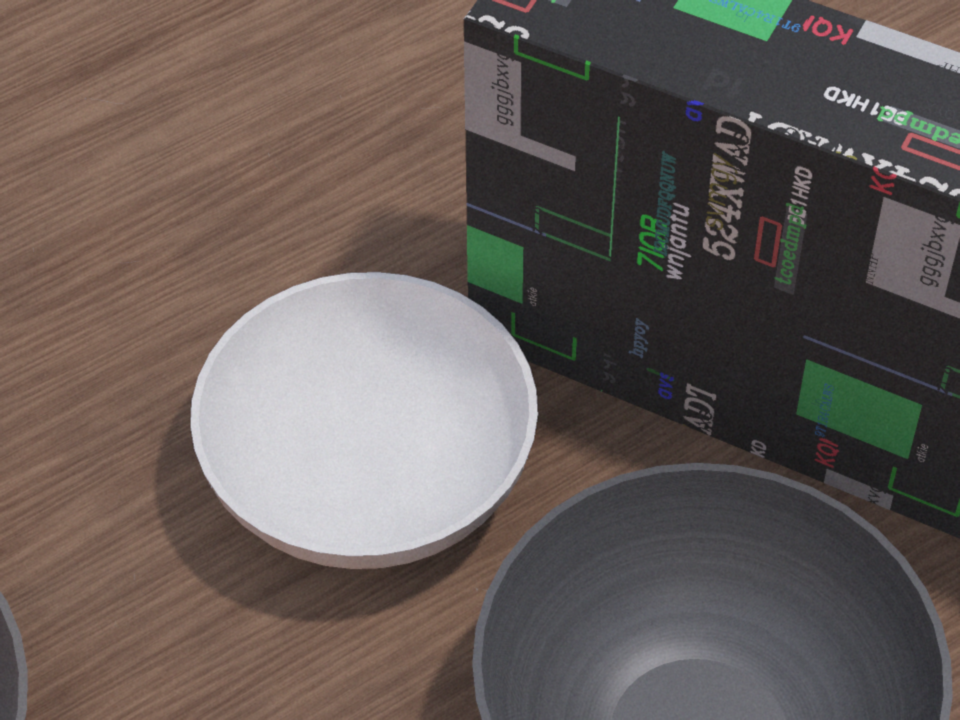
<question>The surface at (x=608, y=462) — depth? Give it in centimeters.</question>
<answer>89.8cm</answer>
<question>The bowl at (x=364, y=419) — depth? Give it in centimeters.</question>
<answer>90.6cm</answer>
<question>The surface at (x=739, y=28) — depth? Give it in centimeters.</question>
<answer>78.3cm</answer>
